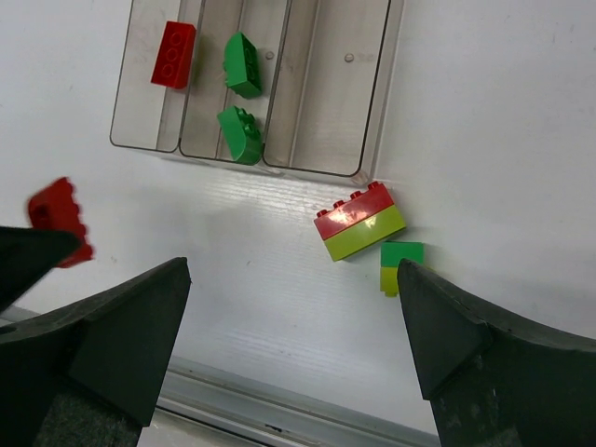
Input: I want the one farther from the camera, the red lego at (172, 64) or the yellow-green brick at (387, 221). Use a full sentence.
Output: Between the red lego at (172, 64) and the yellow-green brick at (387, 221), the greater distance from the camera belongs to the red lego.
Input: how wide would u say the yellow-green brick at (387, 221) is
Use a full sentence.
Output: To grasp the yellow-green brick at (387, 221), the gripper must open about 19 millimetres.
Input: Depth to the yellow-green lego at (389, 288), please. Use a full sentence.
Output: Measured from the camera, the yellow-green lego at (389, 288) is 278 millimetres away.
Input: How distant is the yellow-green lego at (389, 288) from the red lego at (172, 64)? Reply in plain English.
Output: Straight-line distance, the red lego at (172, 64) to the yellow-green lego at (389, 288): 292 millimetres.
Input: Estimate the actual length of the red lego at (172, 64). Use a full sentence.
Output: The object referred to as the red lego at (172, 64) is roughly 62 millimetres long.
